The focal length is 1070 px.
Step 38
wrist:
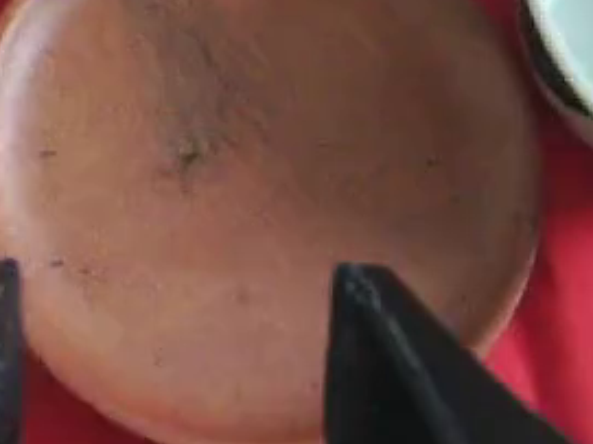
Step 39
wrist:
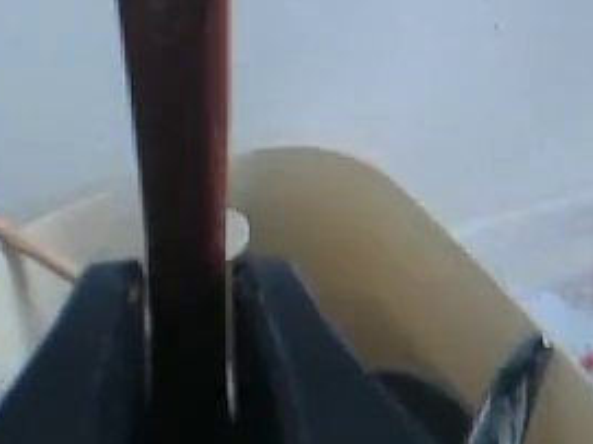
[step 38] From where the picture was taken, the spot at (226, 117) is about 28.2 cm away.
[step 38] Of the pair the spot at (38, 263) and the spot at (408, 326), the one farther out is the spot at (38, 263).
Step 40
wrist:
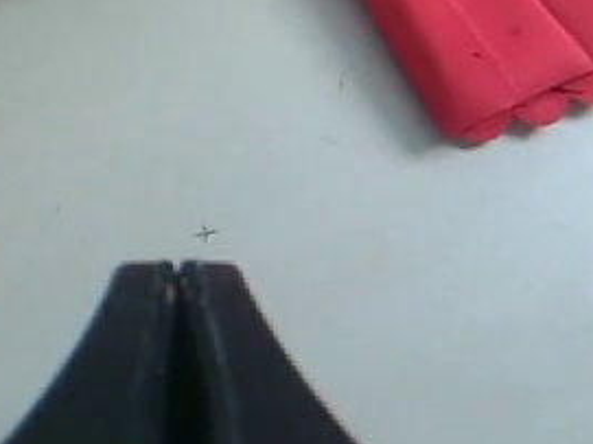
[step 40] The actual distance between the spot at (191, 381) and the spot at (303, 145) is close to 40.8 cm.
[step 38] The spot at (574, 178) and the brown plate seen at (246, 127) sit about 9.0 cm from each other.
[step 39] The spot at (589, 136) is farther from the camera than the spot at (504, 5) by 7.5 cm.
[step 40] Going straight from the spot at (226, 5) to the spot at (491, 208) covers 15.7 cm.
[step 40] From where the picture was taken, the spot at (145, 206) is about 46.4 cm away.
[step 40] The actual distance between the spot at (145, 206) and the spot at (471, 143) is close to 16.6 cm.
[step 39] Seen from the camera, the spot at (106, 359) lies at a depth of 9.3 cm.
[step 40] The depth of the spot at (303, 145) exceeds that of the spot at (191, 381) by 40.5 cm.
